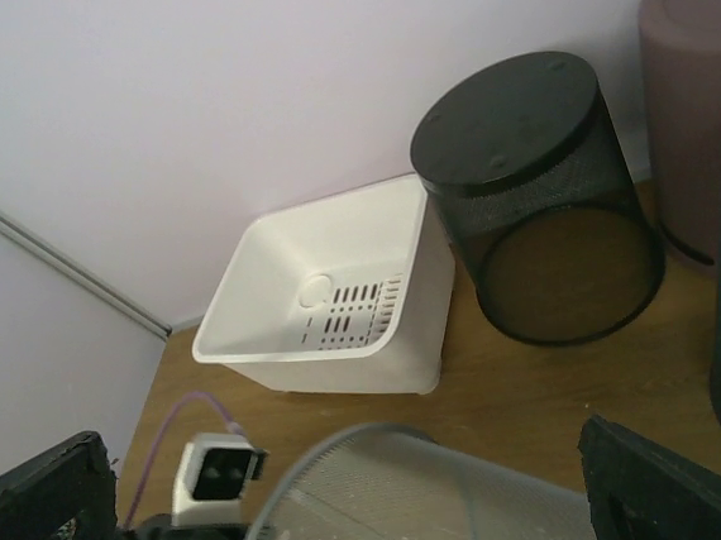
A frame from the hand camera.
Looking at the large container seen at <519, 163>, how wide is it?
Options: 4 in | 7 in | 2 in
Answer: 7 in
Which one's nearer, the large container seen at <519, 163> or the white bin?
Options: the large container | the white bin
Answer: the large container
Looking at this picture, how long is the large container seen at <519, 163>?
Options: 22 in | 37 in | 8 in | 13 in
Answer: 13 in
